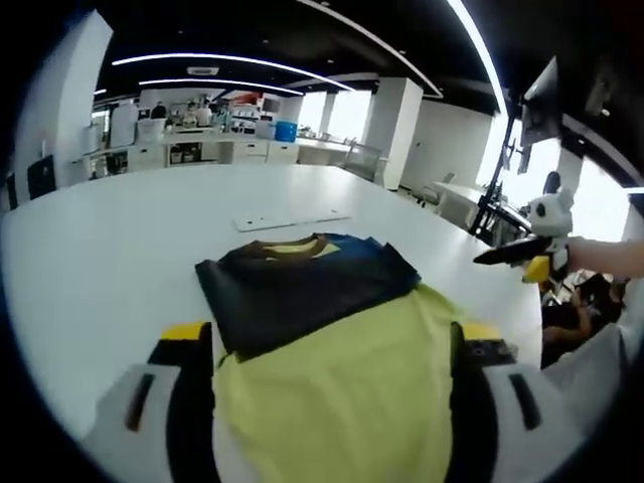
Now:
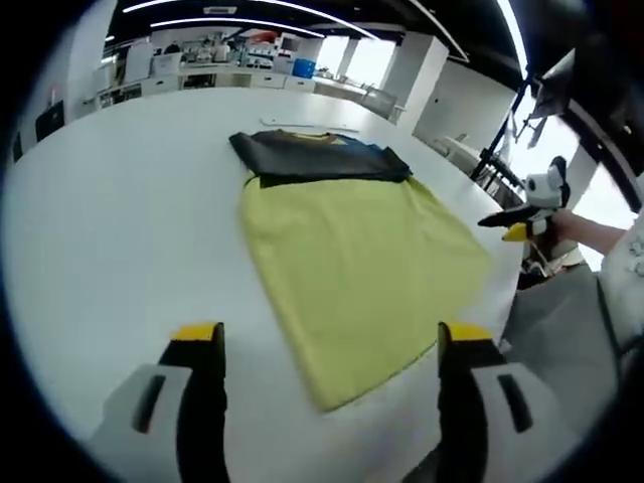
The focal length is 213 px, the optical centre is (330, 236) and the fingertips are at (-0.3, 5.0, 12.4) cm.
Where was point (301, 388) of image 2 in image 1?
out of view
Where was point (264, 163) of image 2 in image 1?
[238, 325]
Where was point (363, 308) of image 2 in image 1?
out of view
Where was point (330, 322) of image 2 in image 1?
out of view
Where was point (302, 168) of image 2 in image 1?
[287, 318]
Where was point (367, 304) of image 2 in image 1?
out of view
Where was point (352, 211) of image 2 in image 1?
[356, 376]
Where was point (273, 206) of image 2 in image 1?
[259, 391]
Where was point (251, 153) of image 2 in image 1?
[221, 305]
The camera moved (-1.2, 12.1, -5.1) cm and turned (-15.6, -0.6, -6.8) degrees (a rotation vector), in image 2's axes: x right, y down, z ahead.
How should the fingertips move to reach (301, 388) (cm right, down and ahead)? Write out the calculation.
Match in image 1: out of view, so can't triangulate
Depth: about 11.5 cm
Right of the camera: about -2.0 cm
Down from the camera: about 10.2 cm
Offset = (right, down, depth) - fingertips = (-2.0, 10.2, 11.5) - (-0.3, 5.0, 12.4) = (-1.7, 5.2, -0.9) cm
Between the fingers? no
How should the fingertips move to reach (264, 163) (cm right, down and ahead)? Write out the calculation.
Match in image 1: (238, 325)
Lens distortion: too large to triangulate
Depth: about 26.5 cm
Right of the camera: about -8.9 cm
Down from the camera: about -9.9 cm
Offset = (right, down, depth) - fingertips = (-8.9, -9.9, 26.5) - (-0.3, 5.0, 12.4) = (-8.6, -14.9, 14.1) cm
Between the fingers? no
